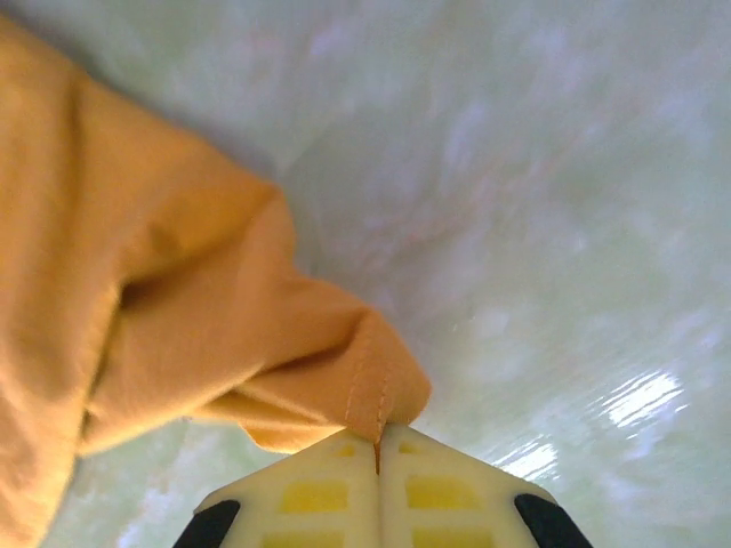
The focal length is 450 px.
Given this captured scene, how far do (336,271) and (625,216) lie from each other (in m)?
0.090

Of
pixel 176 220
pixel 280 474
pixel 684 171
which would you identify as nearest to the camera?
pixel 280 474

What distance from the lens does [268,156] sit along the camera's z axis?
151 mm

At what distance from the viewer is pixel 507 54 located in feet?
0.434

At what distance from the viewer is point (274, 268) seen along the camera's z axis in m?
0.145

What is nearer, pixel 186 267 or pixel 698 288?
pixel 698 288

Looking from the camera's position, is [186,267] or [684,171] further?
[186,267]

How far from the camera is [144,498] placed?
176 mm

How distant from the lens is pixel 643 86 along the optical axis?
0.126 meters

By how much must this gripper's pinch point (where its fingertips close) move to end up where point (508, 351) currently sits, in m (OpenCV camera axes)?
(0.043, -0.012, 0.048)

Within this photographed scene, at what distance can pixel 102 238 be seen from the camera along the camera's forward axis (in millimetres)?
156

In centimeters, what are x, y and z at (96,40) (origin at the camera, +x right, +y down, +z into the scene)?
(-9.9, -8.5, 16.0)

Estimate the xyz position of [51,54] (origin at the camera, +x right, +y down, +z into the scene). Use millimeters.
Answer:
(-116, -80, 161)

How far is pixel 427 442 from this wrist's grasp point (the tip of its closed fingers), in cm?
1.5

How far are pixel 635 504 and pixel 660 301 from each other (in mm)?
64

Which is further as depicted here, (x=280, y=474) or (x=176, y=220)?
(x=176, y=220)

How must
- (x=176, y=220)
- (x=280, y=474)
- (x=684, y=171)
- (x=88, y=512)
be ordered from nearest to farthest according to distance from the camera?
(x=280, y=474)
(x=684, y=171)
(x=176, y=220)
(x=88, y=512)

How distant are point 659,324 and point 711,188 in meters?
0.041

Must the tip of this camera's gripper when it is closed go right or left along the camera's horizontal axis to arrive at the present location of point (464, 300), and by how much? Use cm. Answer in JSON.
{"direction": "right", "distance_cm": 2.9}

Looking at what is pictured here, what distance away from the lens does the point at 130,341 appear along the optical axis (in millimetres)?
154

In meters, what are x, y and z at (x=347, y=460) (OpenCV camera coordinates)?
(-0.004, 0.032, 0.076)

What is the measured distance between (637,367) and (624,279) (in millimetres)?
27

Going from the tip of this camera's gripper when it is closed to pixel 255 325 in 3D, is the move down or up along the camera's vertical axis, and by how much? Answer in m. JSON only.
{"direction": "up", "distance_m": 0.020}

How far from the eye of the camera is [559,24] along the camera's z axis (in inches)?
5.06

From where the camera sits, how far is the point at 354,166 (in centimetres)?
14.5

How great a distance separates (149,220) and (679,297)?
16.7cm

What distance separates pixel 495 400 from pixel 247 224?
0.100 meters
